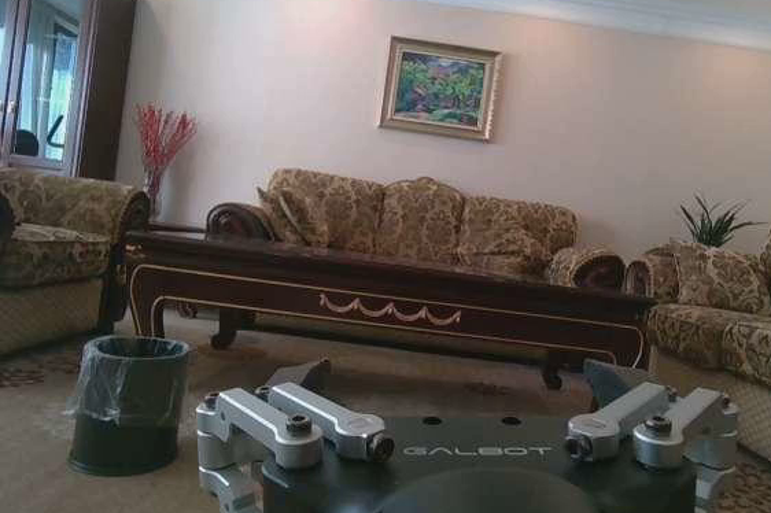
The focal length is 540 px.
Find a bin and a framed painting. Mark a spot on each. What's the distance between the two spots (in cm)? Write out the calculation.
Bin: pixel (126, 401), depth: about 114.3 cm
Framed painting: pixel (441, 88), depth: about 378.0 cm
Offset across the image: about 161.4 cm
Depth offset = 378.0 - 114.3 = 263.7 cm
Total distance = sqrt(offset across the image^2 + depth offset^2) = sqrt(161.4^2 + 263.7^2) = 309.2 cm
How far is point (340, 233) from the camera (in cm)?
340.7
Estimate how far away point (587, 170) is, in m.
3.81
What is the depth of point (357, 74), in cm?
377.0
